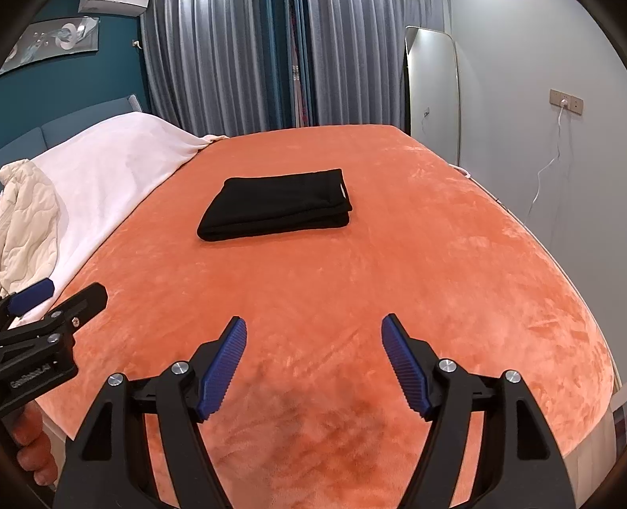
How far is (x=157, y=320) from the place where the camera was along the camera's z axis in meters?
0.28

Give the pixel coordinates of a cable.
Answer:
(564, 103)

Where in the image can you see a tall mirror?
(433, 95)

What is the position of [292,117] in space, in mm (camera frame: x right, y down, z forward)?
(-162, -1087, 1718)

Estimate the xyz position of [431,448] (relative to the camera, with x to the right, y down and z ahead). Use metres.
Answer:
(0.028, 0.047, 0.039)

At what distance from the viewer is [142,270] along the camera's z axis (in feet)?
1.23

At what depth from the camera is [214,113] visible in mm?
1697

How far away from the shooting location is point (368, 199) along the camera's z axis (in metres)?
0.51

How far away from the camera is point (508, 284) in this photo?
0.27m

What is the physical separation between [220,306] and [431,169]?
67.9cm

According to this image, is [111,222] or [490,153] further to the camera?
[490,153]

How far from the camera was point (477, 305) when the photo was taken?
0.26 metres

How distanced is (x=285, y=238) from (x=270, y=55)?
1.84 metres

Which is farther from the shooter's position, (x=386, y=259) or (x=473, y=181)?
(x=473, y=181)

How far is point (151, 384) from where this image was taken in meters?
0.07

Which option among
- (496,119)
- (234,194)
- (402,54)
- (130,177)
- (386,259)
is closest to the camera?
(386,259)

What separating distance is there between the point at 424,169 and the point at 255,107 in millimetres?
1607

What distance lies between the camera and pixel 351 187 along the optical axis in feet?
1.86

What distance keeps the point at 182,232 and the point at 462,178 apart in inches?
29.23
